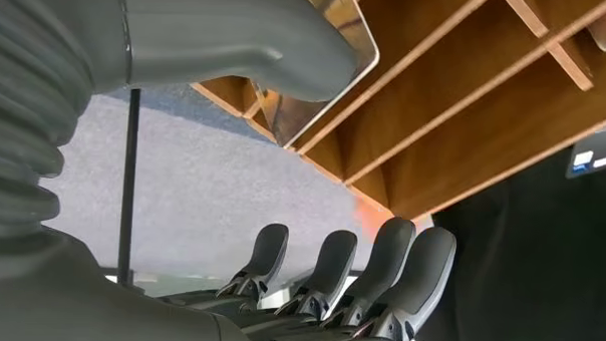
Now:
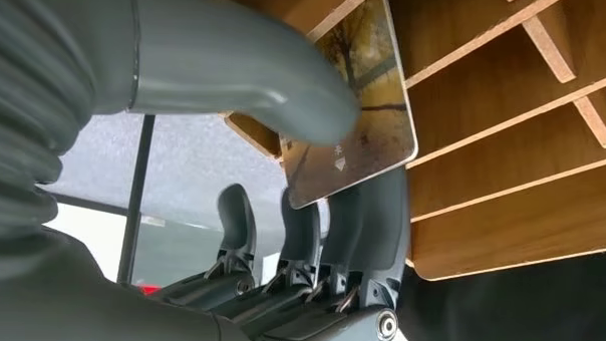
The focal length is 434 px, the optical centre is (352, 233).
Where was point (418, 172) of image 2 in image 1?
[382, 114]
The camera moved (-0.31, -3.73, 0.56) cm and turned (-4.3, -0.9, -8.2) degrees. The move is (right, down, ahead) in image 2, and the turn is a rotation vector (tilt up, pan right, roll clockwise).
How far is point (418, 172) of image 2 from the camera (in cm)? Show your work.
In image 1: (382, 114)
Lens distortion: small
With the camera's turn undone = (382, 114) rotated by (4.3, 0.9, 8.2) degrees = (409, 84)
Disparity in y = 84 - 172 = -88 px
Pixels from centre = 84 - 233 = -149 px
Depth = (focal length · move down - pixels from centre · move ahead) / disparity = (434 · (-3.73) - (-149) · 0.56) / (-88) = (-1618.82 - (-83.44)) / (-88) = -1535.38 / (-88) = 17.4 cm
